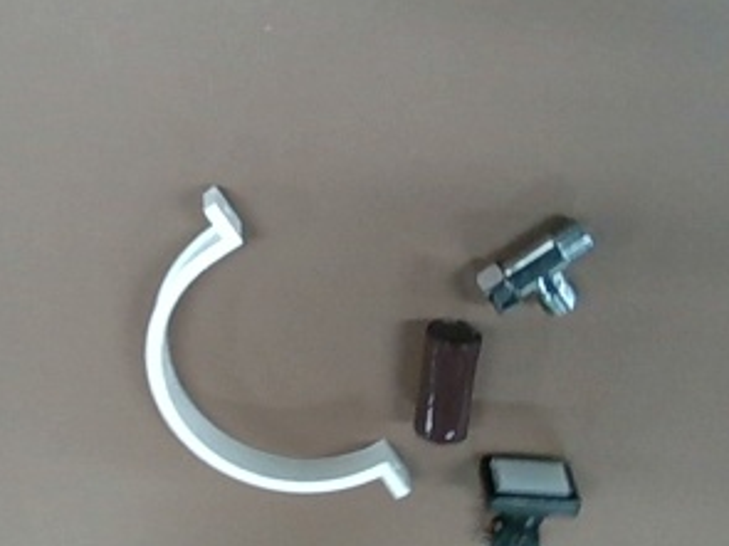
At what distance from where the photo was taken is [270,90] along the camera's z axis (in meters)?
0.467

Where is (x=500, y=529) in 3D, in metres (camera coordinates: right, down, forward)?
(0.076, 0.146, 0.553)

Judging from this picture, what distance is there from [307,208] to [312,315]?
60 mm

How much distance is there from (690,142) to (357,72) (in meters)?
0.168

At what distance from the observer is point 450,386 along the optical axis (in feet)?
1.657

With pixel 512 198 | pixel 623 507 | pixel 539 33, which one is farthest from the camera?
pixel 623 507

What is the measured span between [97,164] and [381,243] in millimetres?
151

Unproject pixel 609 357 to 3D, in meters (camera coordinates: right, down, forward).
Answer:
(0.131, 0.046, 0.535)

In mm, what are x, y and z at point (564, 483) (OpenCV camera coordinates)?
(108, 115, 535)

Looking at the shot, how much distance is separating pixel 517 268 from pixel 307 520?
0.200 m

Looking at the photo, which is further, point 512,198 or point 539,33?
point 512,198

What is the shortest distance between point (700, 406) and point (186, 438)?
28.4cm

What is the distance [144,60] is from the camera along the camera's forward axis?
457mm

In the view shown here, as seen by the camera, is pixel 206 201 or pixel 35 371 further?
pixel 35 371

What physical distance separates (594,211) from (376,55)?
0.451ft

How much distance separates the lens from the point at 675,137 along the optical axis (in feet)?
1.602

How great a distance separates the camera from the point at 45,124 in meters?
0.466

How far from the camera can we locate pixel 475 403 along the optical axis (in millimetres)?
542

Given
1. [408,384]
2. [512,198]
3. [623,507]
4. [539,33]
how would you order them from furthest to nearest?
1. [623,507]
2. [408,384]
3. [512,198]
4. [539,33]

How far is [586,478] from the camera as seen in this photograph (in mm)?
565

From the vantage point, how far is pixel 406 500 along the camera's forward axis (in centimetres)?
56.4

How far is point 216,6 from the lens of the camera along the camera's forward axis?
44.9 centimetres
